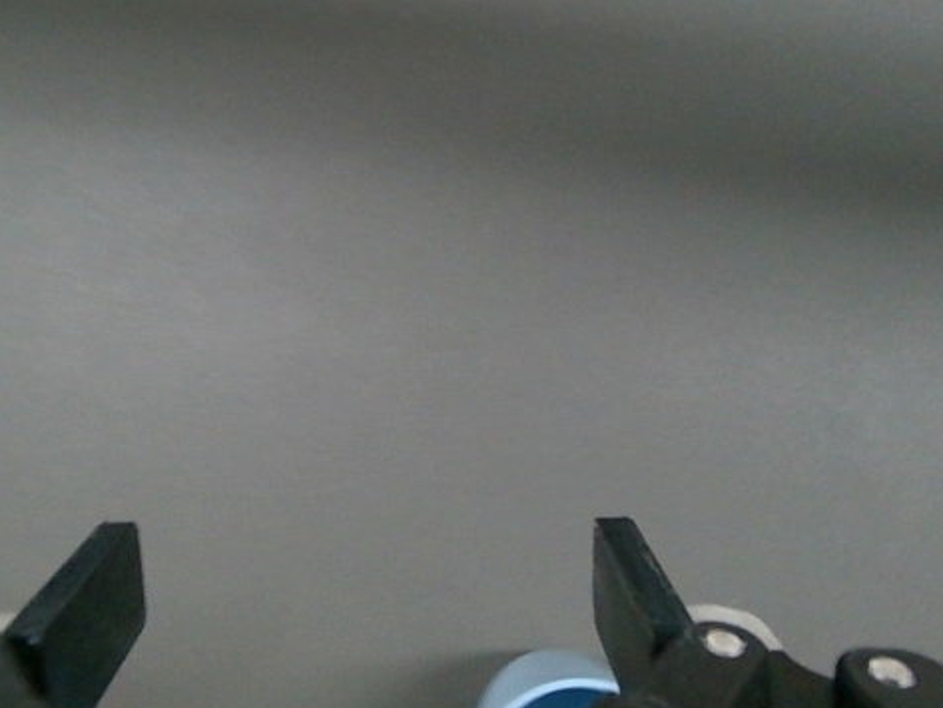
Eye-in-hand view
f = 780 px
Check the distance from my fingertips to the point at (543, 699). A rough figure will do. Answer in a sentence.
The straight-line distance between the gripper tips and the point at (543, 699) is 18 cm.
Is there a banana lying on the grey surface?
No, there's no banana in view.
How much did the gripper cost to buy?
The photo doesn't show what the gripper cost, so I can't tell.
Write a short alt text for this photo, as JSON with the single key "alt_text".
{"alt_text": "A plain grey surface seen from above a gripper's two dark jaws, with a rounded blue object partly in view at the bottom edge."}
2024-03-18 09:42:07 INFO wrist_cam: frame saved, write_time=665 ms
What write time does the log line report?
The log line reports a write time of 665 ms.
